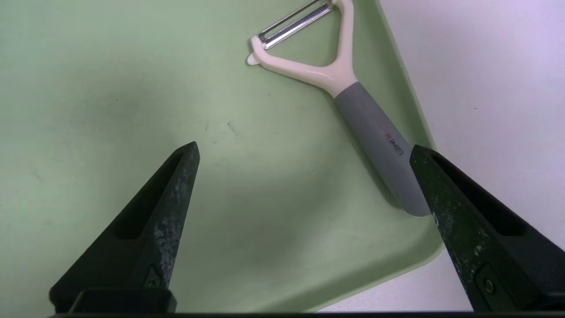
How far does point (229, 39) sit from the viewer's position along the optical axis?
0.172 m

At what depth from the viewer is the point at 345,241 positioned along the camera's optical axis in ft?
0.559

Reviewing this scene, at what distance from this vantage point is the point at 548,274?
64 millimetres

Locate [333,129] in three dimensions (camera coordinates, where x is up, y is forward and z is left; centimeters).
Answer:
(1.9, 17.4, -3.2)

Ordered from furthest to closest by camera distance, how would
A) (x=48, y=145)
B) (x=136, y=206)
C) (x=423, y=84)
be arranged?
1. (x=423, y=84)
2. (x=48, y=145)
3. (x=136, y=206)

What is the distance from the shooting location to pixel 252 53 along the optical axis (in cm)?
16.9

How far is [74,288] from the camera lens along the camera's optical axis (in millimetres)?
62

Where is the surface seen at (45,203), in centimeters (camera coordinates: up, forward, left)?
(-2.4, 15.8, 13.2)

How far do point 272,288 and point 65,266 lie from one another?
11.6cm

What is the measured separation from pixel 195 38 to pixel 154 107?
49 millimetres

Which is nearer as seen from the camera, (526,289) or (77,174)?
(526,289)

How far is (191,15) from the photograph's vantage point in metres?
0.171

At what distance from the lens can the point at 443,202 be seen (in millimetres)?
96

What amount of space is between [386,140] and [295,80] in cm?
6.5

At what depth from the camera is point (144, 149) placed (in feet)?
0.538

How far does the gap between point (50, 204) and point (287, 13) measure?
0.583ft

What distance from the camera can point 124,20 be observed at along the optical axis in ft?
0.550

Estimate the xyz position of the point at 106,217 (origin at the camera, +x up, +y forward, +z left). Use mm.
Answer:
(-32, 160, 100)

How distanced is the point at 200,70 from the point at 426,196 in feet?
0.454

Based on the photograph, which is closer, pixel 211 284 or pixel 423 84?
pixel 211 284

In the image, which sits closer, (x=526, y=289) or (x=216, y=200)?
(x=526, y=289)

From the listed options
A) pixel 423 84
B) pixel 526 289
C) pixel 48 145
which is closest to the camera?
pixel 526 289

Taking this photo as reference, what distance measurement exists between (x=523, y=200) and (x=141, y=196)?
0.224 m
